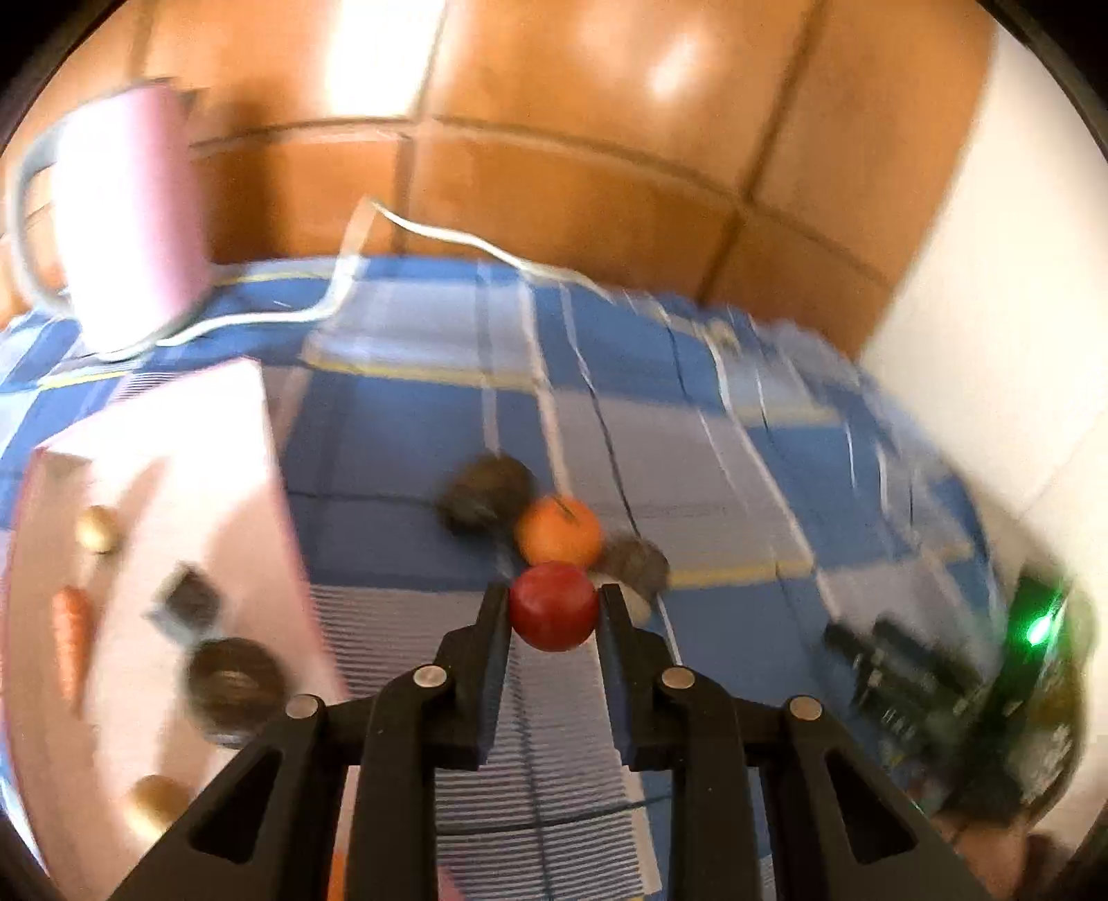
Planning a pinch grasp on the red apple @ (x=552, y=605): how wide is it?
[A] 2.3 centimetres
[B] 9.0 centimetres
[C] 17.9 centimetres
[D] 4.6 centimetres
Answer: [A]
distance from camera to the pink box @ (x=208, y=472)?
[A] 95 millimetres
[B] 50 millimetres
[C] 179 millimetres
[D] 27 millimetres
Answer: [C]
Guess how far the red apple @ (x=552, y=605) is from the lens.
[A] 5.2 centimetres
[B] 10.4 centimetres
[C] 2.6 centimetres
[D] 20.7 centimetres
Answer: [B]
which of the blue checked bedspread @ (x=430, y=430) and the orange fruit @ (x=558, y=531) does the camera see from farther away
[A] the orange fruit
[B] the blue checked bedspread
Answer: [B]
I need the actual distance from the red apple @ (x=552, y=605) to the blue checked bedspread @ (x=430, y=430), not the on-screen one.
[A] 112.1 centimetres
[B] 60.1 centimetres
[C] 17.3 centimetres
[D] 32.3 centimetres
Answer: [C]
